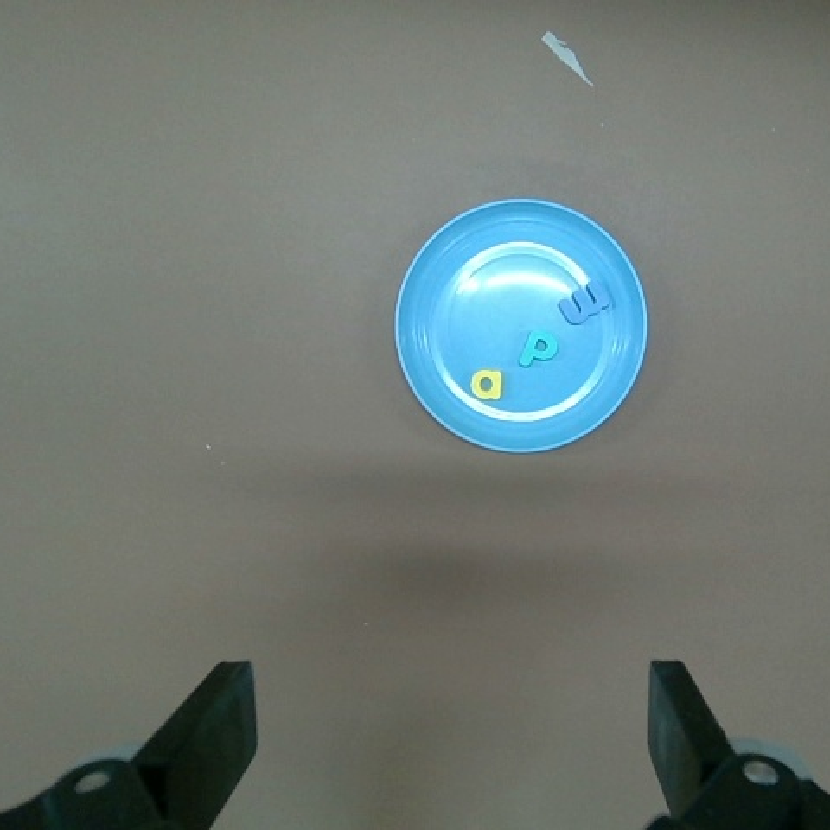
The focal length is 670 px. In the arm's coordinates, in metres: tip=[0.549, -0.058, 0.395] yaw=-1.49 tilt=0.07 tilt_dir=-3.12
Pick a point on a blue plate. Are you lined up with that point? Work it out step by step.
Blue plate: at (519, 312)
Spot straight below the gripper: (486, 421)
Error right in the image ≈ 0.029 m
Error up in the image ≈ 0.088 m
Image right, in the arm's axes = (cos(yaw), sin(yaw)) = (cos(-1.49), sin(-1.49)) = (0.081, -0.997)
Image up, in the arm's axes = (-sin(yaw), cos(yaw)) = (0.997, 0.081)
Move = error right × image right + error up × image up = 0.029 × (0.081, -0.997) + 0.088 × (0.997, 0.081) = (0.090, -0.022) m
New position = tip + move = (0.549, -0.058) + (0.090, -0.022) = (0.639, -0.080) m
Distance to move = √(0.090² + (-0.022)²) = 0.093 m
Lined up (within 0.02 m)? 0.093 ≥ 0.02, so no
